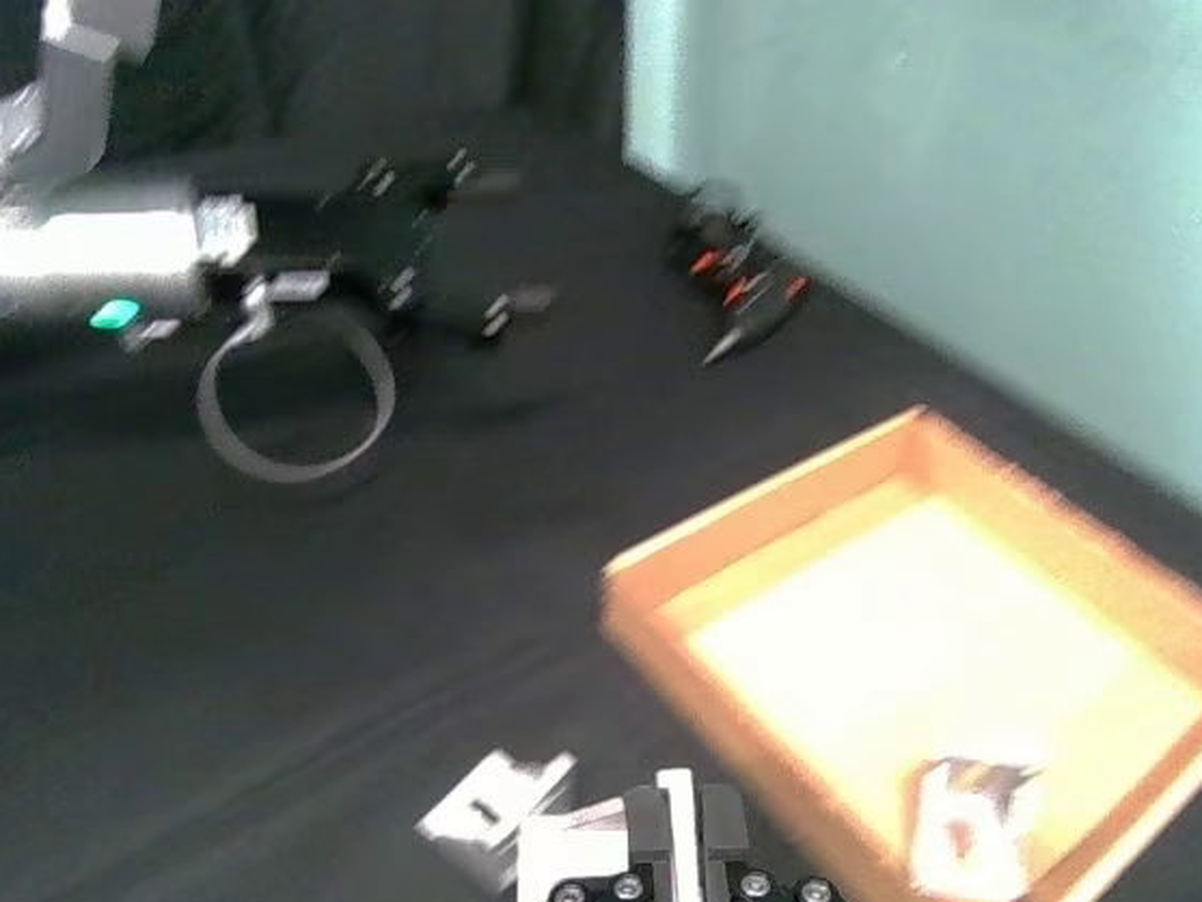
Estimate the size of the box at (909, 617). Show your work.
True size ≈ 20.1 cm
Edges: (772, 479), (1141, 849)
Size in the image = sqrt((1141 - 772)^2 + (849 - 479)^2) = 523 px
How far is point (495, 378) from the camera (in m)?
0.506
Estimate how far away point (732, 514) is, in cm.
38.3
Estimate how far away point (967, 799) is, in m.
0.313
